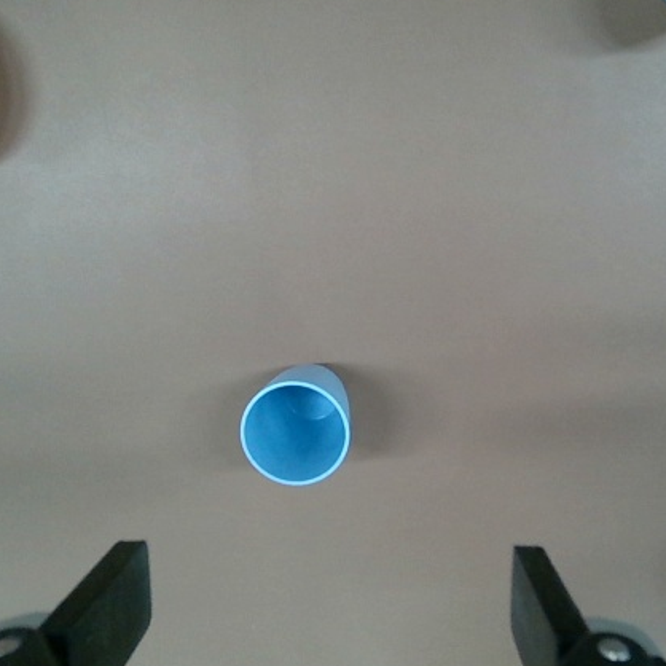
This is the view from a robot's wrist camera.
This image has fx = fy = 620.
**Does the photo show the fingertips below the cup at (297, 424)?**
yes

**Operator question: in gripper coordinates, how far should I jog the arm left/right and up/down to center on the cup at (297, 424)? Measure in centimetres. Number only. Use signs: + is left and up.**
(5.3, -5.7)

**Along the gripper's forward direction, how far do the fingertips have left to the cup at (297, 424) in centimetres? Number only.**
35.4

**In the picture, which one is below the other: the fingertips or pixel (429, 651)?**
pixel (429, 651)

